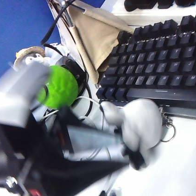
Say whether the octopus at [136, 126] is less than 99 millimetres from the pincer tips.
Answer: no
